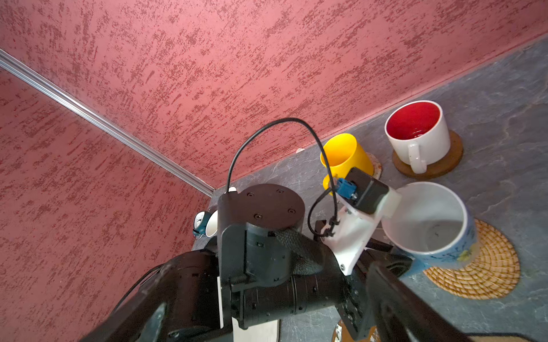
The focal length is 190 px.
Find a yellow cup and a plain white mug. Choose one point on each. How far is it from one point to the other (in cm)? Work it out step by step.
Yellow cup: pixel (339, 152), depth ≈ 43.5 cm
Plain white mug: pixel (415, 126), depth ≈ 37.3 cm
Offset across the image ≈ 13.4 cm
Depth offset = 43.5 - 37.3 = 6.2 cm
Straight-line distance = √(offset across the image² + depth offset²) = √(13.4² + 6.2²) = 14.8 cm
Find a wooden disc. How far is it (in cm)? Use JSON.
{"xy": [436, 169], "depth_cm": 34.1}
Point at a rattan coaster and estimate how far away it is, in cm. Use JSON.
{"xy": [488, 279], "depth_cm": 24.2}
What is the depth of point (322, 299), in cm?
18.4
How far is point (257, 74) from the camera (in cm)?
51.8
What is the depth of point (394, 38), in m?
0.41
